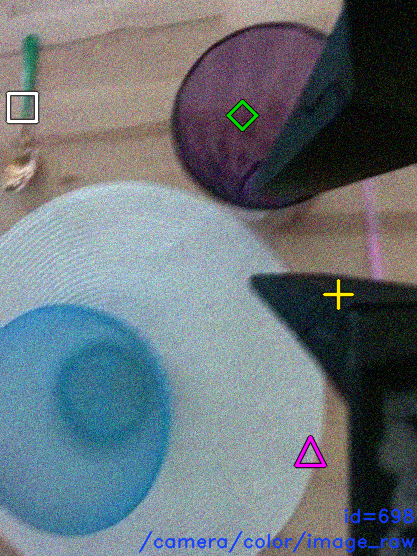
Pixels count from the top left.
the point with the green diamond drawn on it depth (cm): 20
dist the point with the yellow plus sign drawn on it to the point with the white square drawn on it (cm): 42
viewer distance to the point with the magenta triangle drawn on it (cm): 31
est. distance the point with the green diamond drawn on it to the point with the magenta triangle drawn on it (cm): 26
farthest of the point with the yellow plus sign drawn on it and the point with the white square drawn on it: point with the white square drawn on it
